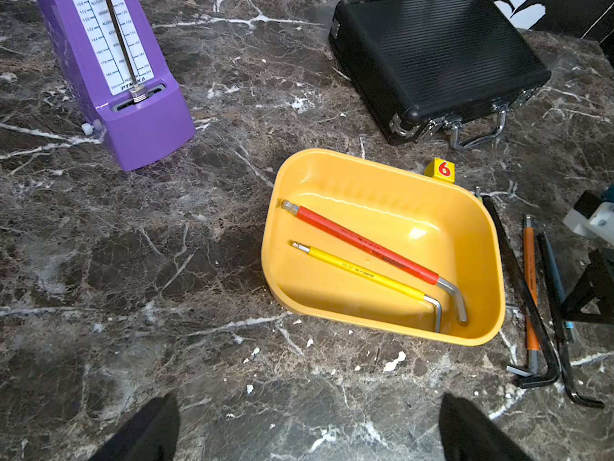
Question: nearer the camera? the storage box near 399,199 or the spot at 238,27
[A] the storage box near 399,199 [B] the spot at 238,27
Answer: A

Question: Which object lies further away from the lens, the spot at 353,311 or the orange-sleeved hex key near 529,275?
[A] the orange-sleeved hex key near 529,275 [B] the spot at 353,311
Answer: A

Question: the depth at the red-sleeved hex key near 365,246?
[A] 175 millimetres [B] 339 millimetres
Answer: B

Question: Identify the one closer to the camera: the spot at 262,444 or the yellow-sleeved hex key near 360,271.
[A] the spot at 262,444 [B] the yellow-sleeved hex key near 360,271
Answer: A

